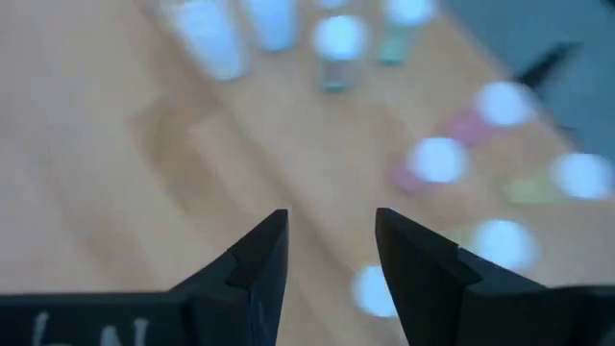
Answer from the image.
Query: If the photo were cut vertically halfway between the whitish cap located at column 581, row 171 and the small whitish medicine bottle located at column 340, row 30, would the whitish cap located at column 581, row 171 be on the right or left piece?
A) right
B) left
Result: A
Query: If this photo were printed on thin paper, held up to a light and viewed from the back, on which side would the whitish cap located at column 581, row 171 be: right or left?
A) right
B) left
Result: B
